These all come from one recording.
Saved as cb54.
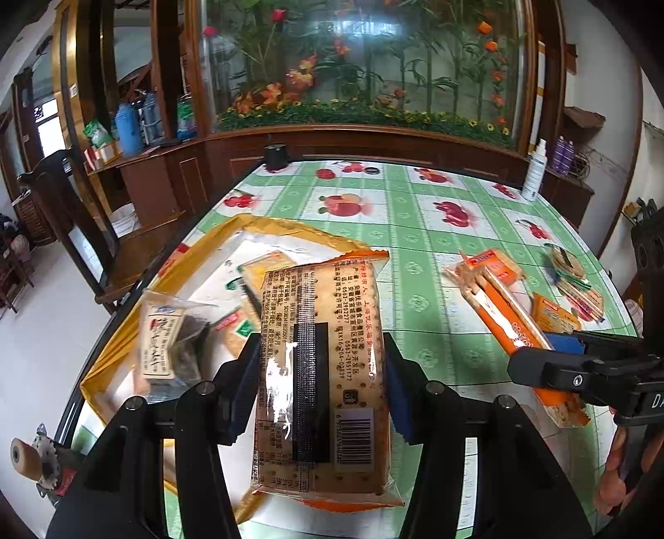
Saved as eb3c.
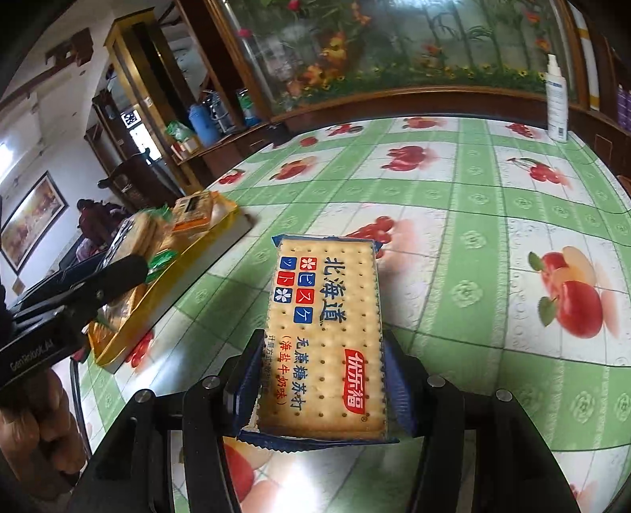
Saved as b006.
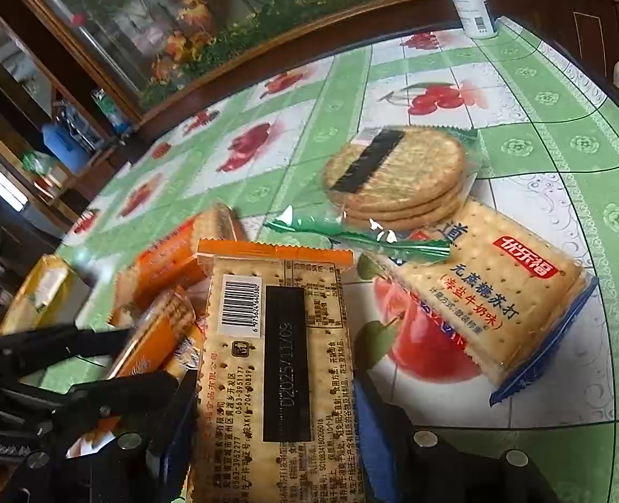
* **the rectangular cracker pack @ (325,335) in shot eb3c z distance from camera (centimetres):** 11
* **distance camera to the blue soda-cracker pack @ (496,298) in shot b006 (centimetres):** 10
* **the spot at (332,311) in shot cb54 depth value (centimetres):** 11
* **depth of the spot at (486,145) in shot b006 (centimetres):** 19
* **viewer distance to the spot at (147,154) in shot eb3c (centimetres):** 98
